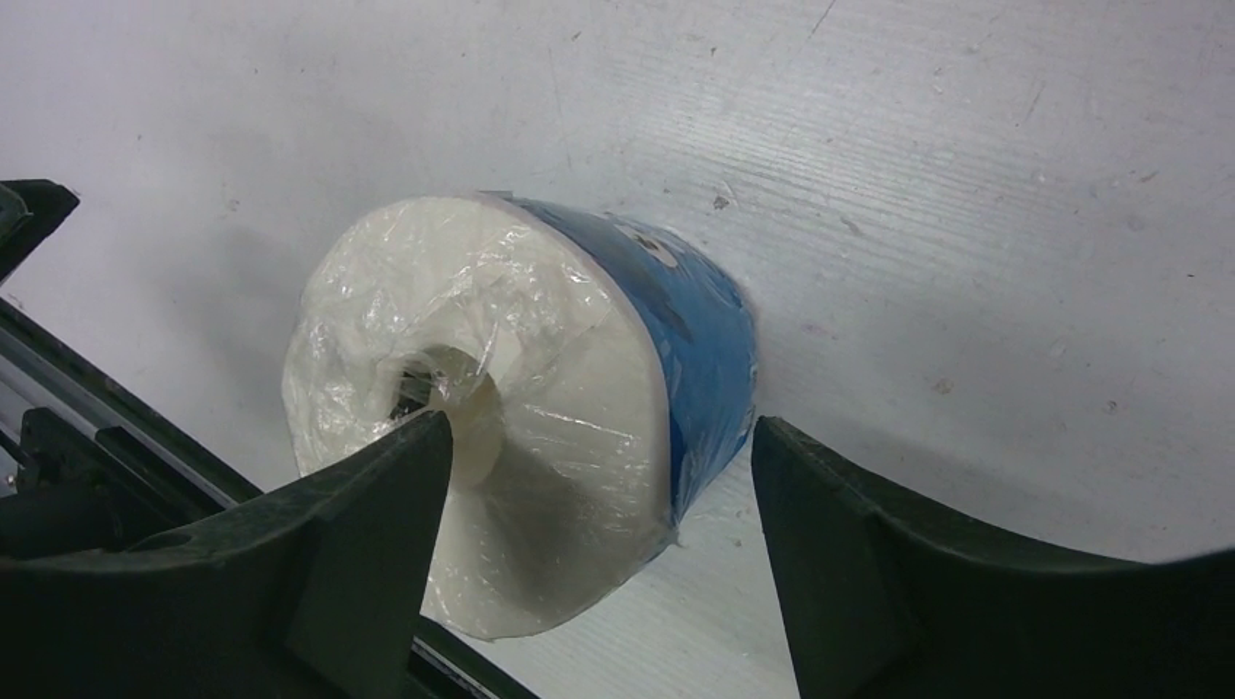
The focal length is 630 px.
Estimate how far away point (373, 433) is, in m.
0.154
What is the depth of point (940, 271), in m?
0.194
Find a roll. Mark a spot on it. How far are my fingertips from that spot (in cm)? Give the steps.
Where the fingertips would meet: at (599, 426), depth ≈ 14.9 cm
Roll: at (533, 316), depth ≈ 13.2 cm
Ahead = object depth - fingertip depth = 13.2 - 14.9 = -1.7 cm
Right of the fingertips ≈ -1.3 cm
Down from the fingertips ≈ -2.5 cm
Total distance = sqrt(ahead^2 + right^2 + down^2) = sqrt((-1.7)^2 + (-1.3)^2 + (-2.5)^2) = 3.3 cm
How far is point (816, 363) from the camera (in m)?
0.212
